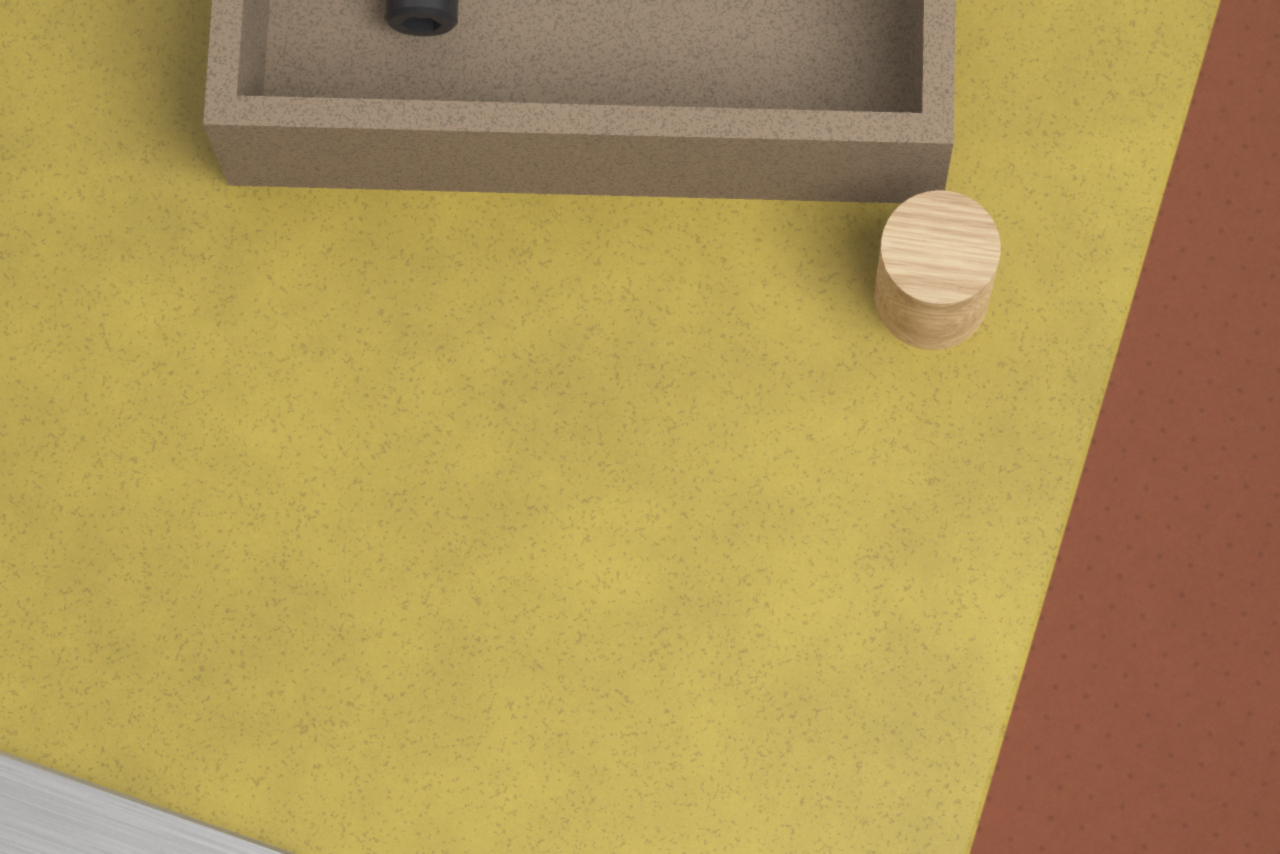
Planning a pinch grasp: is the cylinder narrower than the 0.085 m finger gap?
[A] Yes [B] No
[A]
